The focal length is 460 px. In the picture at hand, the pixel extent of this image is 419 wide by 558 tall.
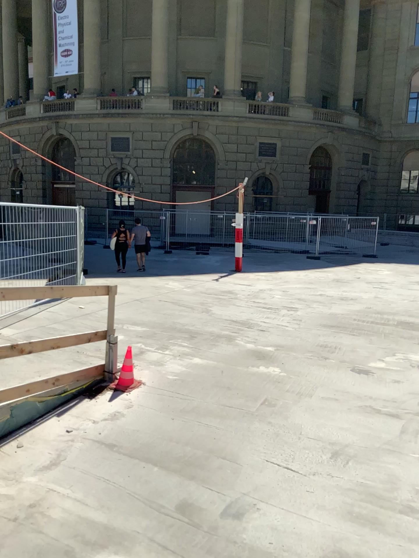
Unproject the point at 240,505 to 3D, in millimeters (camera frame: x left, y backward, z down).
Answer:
(-214, -3350, 1653)

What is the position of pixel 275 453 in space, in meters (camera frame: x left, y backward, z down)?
(-0.56, -4.03, 1.53)

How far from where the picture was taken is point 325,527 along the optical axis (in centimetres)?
315

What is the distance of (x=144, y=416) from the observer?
4652 mm

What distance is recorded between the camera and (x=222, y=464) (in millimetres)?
3855

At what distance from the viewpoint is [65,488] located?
3566 millimetres

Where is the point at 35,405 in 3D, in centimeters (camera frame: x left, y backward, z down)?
(173, -457, 126)

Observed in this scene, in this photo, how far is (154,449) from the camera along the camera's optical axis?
13.3 ft

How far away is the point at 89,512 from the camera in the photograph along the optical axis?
3.28m

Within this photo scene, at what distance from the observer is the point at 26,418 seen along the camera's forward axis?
4480 millimetres

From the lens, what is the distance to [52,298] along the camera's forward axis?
14.9ft

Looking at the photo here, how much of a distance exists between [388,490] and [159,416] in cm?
218

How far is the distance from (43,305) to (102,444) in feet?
4.66

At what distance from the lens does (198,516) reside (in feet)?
10.6
